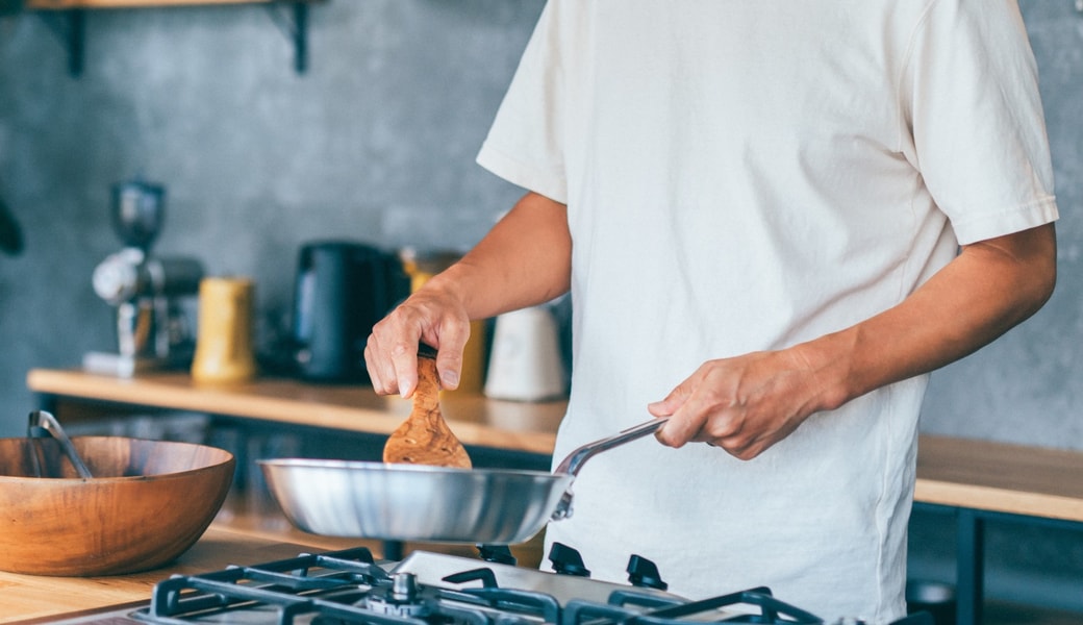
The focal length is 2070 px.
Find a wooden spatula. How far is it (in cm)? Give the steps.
Pixel: (426, 425)
Edge pixels: (424, 346), (427, 464)
Size in the image = sqrt((427 - 424)^2 + (464 - 346)^2) = 118 px
True size: about 11.2 cm
Distance from the camera = focal length * true size / size in the image = 2070 * 11.2 / 118 = 196.5 cm
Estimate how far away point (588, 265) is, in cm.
226.7
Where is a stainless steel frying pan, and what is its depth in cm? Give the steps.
Pixel: (430, 496)
Edge pixels: (280, 503), (664, 422)
Size in the image = sqrt((664 - 280)^2 + (503 - 422)^2) = 392 px
True size: about 33.9 cm
Distance from the camera = focal length * true size / size in the image = 2070 * 33.9 / 392 = 179.0 cm
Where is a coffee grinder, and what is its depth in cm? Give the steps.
Pixel: (144, 289)
Edge pixels: (140, 180), (146, 369)
Size in the image = sqrt((146 - 140)^2 + (369 - 180)^2) = 189 px
True size: about 33.6 cm
Distance from the camera = focal length * true size / size in the image = 2070 * 33.6 / 189 = 368.0 cm
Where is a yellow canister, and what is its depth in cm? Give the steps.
Pixel: (224, 331)
Edge pixels: (222, 382), (227, 277)
Size in the image = sqrt((227 - 222)^2 + (382 - 277)^2) = 105 px
True size: about 18.0 cm
Distance from the camera = focal length * true size / size in the image = 2070 * 18.0 / 105 = 354.9 cm
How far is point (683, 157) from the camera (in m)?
2.197
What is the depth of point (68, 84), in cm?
415.1
